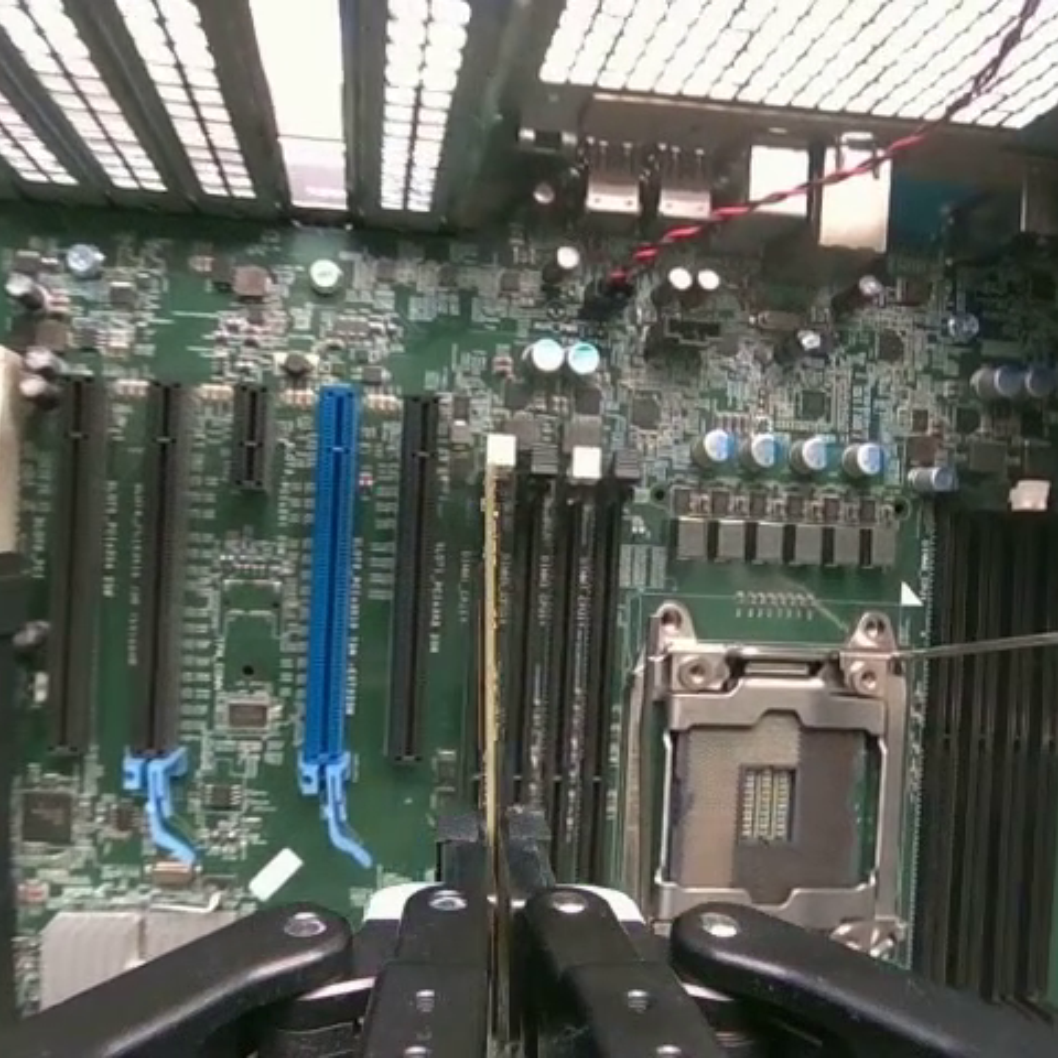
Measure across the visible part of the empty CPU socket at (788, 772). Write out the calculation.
Real size ≈ 7.6 cm
Edges: (629, 764), (904, 779)
Apparent size = sqrt((904 - 629)^2 + (779 - 764)^2) = 275 px
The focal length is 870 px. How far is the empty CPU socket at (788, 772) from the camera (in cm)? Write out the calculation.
Depth = focal length * real size / apparent size = 870 * 7.6 / 275 = 24.0 cm
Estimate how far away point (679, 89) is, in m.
0.18
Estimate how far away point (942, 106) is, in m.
0.19
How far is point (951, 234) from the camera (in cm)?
23.2
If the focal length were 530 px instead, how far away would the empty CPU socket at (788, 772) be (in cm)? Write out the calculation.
Depth = focal length * real size / apparent size = 530 * 7.6 / 275 = 14.6 cm
